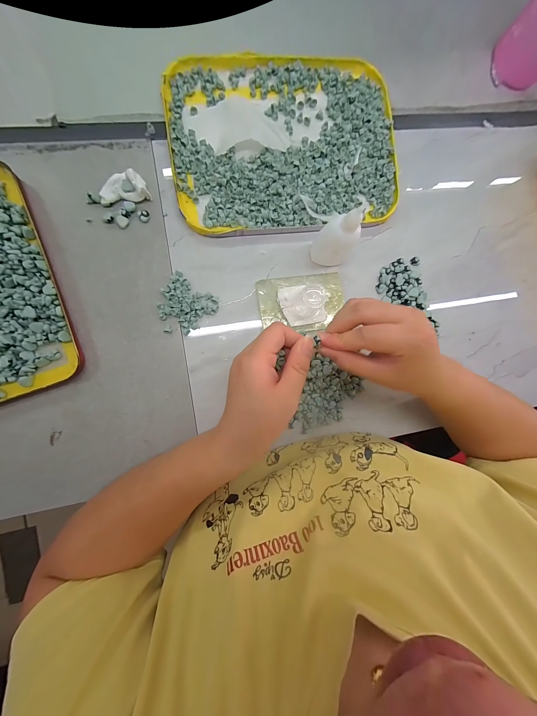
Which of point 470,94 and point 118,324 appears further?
point 470,94

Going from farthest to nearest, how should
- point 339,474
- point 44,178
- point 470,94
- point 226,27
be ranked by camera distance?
1. point 226,27
2. point 470,94
3. point 44,178
4. point 339,474

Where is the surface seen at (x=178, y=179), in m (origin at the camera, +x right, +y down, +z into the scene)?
(-0.104, -0.207, 0.277)

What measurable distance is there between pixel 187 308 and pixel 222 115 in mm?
235

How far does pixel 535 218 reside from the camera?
1.122 feet

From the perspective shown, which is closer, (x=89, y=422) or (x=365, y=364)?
(x=365, y=364)

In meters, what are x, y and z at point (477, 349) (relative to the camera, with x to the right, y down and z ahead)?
(0.287, -0.011, 0.328)

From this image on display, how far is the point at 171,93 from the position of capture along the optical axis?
10.84 inches

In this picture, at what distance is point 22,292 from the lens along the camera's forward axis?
0.801 feet

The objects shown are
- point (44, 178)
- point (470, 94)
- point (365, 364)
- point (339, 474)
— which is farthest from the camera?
point (470, 94)

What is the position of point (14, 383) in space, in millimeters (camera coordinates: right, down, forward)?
(-266, 26, 251)

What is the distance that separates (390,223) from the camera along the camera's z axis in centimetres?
31.2

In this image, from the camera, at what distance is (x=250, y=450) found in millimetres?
186

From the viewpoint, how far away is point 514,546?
0.549ft

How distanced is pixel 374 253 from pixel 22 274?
0.405 meters

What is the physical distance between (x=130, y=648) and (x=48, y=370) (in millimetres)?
253

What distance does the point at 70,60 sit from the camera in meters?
0.306

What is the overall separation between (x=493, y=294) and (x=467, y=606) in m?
0.360

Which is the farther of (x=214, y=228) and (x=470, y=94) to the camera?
(x=470, y=94)

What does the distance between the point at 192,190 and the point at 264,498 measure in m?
0.341

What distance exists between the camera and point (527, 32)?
0.991 ft

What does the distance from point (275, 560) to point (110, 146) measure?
451mm

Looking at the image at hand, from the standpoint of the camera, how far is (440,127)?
327 mm
